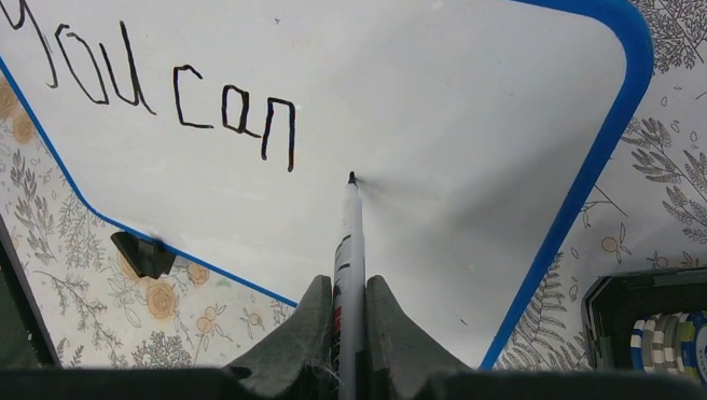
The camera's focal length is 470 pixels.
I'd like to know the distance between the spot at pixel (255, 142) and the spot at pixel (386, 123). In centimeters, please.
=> 7.2
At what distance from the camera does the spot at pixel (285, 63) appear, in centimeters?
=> 17.7
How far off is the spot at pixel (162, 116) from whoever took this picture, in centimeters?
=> 22.6
